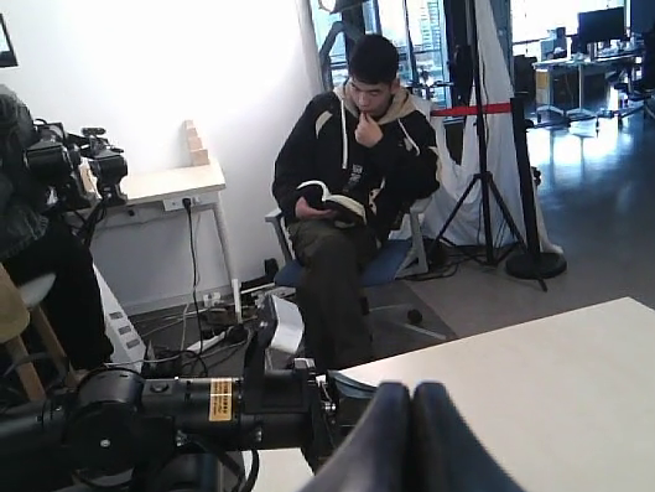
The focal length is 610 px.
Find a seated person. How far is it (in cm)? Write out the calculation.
Position in the image: (353, 186)
Edges: (274, 174), (398, 222)
Size in the image = √((398 − 274)² + (222 − 174)²) = 133 px
Actual size ≈ 51.0 cm
Depth = focal length × actual size / size in the image = 610 × 51.0 / 133 = 233.9 cm
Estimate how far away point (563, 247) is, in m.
3.587
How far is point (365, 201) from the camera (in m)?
2.268
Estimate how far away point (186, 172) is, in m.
2.993
